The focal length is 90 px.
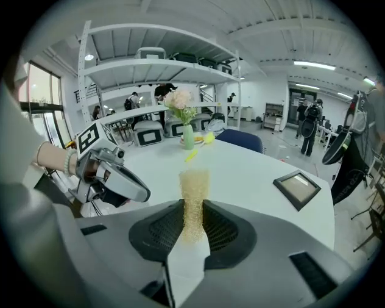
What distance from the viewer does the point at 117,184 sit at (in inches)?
4.89

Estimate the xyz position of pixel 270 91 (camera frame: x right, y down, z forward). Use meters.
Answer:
(3.671, -2.978, 3.090)

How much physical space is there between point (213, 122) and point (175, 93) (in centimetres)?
117.3

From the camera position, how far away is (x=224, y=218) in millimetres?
67

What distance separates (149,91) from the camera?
155.43 inches

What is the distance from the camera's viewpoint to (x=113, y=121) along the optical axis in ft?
1.945

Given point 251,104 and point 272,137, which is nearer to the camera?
point 272,137

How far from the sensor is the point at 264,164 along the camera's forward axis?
303 millimetres

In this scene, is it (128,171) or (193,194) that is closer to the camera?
(193,194)

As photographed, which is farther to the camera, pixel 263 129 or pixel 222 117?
pixel 263 129

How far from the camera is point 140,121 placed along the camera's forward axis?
0.874m

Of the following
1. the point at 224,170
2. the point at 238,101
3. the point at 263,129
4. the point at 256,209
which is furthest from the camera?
the point at 263,129

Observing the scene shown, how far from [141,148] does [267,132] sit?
175.84 inches

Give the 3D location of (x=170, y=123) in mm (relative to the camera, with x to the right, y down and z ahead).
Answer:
(-269, -369, 1069)

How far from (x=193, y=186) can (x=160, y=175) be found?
0.238 m

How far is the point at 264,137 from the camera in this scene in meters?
2.721

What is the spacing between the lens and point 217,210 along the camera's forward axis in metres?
0.081

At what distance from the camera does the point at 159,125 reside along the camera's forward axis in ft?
3.038

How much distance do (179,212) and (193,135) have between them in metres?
0.401

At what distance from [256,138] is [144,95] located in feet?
17.028

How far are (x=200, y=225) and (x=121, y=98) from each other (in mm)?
5403

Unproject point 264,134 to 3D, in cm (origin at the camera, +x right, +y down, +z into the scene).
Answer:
(286.6, -78.7, 306.9)

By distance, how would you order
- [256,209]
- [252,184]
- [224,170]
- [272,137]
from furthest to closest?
[272,137] > [224,170] > [252,184] > [256,209]
